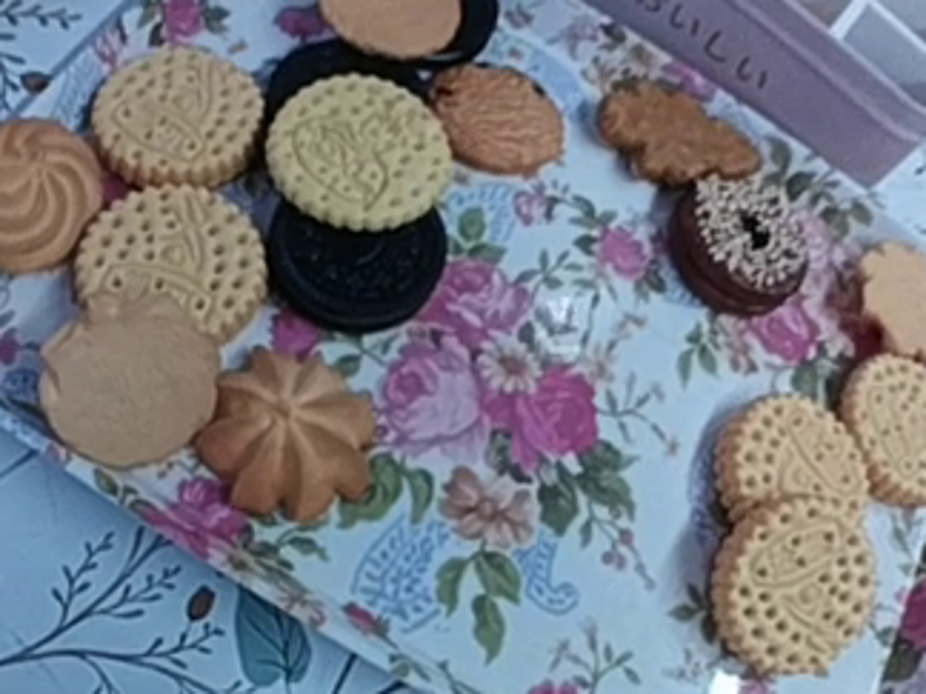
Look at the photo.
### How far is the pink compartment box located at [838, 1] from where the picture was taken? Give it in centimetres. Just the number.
28

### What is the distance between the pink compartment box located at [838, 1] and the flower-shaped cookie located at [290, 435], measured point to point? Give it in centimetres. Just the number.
23

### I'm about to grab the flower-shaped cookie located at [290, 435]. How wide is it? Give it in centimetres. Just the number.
4

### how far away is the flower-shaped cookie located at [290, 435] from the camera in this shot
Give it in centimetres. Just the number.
22

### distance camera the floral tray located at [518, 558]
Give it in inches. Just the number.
9

